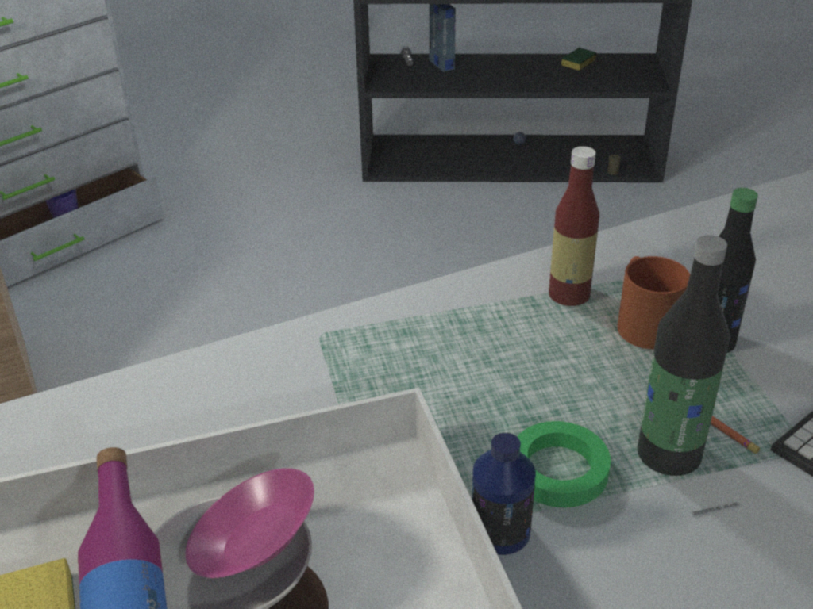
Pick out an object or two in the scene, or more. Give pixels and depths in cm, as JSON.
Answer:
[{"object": "mug", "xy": [647, 304], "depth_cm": 131.2}]

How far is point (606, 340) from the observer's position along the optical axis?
1.370 metres

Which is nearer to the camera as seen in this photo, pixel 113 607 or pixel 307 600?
pixel 113 607

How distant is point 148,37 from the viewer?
3.877 meters

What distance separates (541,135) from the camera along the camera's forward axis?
3161mm

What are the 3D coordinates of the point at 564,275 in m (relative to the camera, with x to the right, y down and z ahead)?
(0.220, -0.040, 1.403)

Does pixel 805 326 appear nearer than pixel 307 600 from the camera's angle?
No

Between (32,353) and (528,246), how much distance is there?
128.3cm

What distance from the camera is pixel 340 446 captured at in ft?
3.938

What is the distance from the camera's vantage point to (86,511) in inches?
44.93

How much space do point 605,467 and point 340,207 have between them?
183.6 centimetres

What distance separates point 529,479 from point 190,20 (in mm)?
3396

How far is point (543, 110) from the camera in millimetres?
3337

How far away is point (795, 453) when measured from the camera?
117.9 cm

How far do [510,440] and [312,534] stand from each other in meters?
0.252

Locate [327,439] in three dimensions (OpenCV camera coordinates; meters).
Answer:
(-0.093, 0.159, 1.187)

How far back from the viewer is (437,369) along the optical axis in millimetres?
1328

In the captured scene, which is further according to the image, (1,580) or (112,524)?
(1,580)
